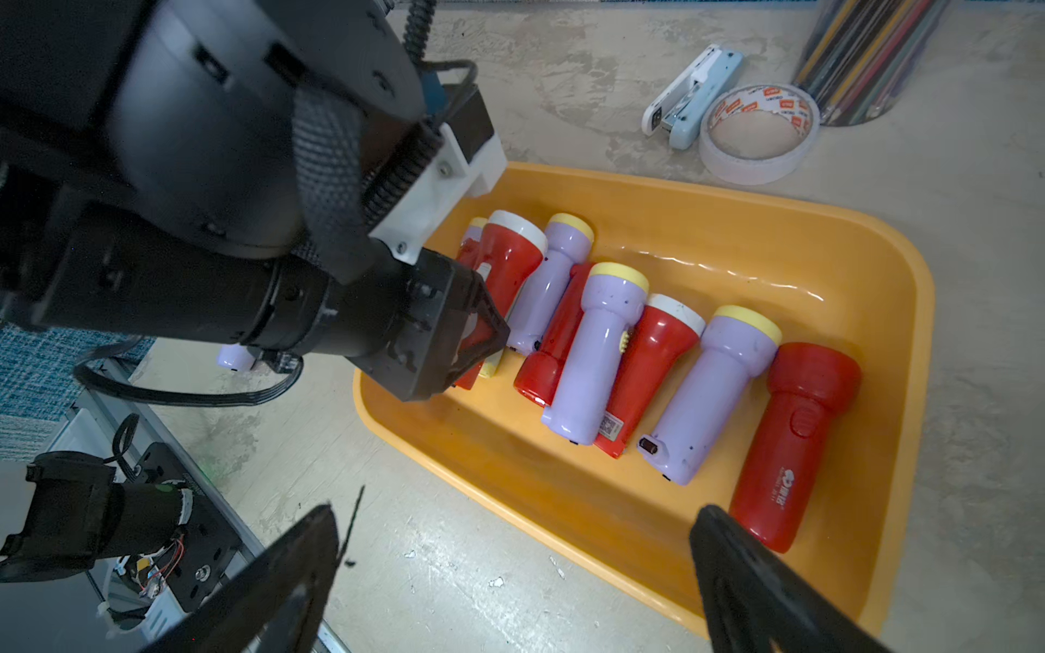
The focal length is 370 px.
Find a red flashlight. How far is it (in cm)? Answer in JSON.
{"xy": [542, 365], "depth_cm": 29.5}
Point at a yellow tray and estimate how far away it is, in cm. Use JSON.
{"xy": [814, 264], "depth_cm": 26.6}
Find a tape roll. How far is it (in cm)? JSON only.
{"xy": [785, 100], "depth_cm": 33.5}
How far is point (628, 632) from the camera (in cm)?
25.2
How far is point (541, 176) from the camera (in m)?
0.328
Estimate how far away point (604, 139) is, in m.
0.407
